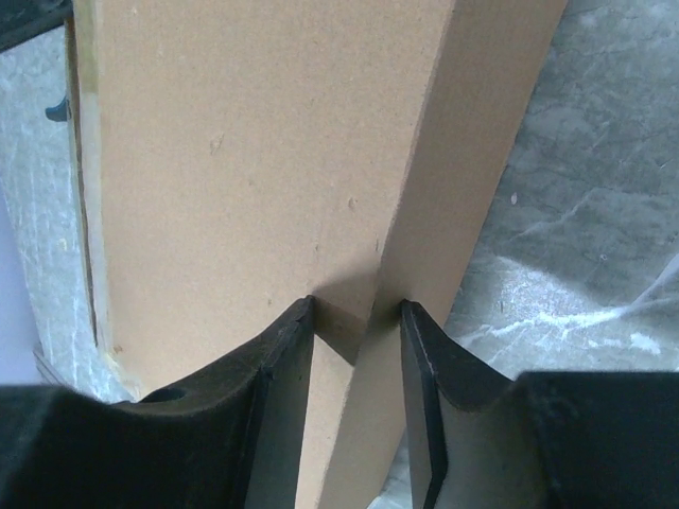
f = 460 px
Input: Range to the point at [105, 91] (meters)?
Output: roughly 0.195 meters
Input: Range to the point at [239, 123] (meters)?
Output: roughly 0.148 meters
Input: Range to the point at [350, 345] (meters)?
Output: roughly 0.140 meters
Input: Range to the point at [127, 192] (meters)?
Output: roughly 0.205 meters
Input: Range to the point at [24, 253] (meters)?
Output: roughly 0.631 meters
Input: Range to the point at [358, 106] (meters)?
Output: roughly 0.116 meters
